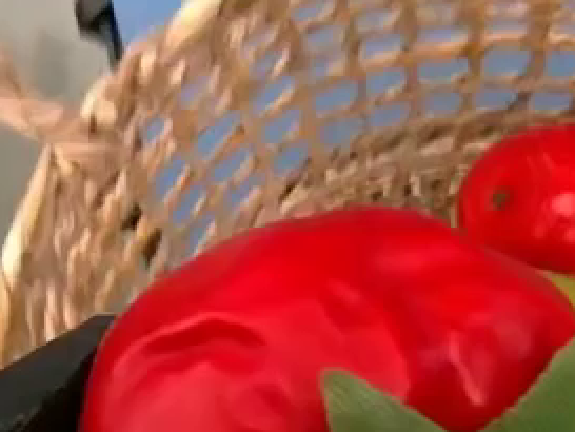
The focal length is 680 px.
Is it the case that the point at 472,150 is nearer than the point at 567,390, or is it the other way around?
the point at 567,390

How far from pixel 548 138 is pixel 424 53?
5.9 cm

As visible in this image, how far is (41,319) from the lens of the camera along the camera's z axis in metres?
0.199

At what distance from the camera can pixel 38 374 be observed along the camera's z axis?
0.259 feet

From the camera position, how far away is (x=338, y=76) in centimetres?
28.7

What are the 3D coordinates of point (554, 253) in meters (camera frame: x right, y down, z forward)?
(0.099, 0.014, 0.258)

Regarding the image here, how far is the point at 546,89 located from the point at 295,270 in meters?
0.248

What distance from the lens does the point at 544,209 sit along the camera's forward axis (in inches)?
10.21

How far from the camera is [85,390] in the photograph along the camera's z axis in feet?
0.269

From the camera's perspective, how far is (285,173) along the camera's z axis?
331mm

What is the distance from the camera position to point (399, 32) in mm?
268

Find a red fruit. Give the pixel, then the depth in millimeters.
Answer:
(344, 399), 61 millimeters

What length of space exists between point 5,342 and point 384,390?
0.470 feet

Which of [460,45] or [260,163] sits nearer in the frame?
[460,45]

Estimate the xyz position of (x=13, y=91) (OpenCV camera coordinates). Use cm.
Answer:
(-6.6, -3.0, 16.1)

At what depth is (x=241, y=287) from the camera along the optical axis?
7.3 cm

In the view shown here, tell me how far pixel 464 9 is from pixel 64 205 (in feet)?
0.511

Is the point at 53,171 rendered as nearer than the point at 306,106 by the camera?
Yes
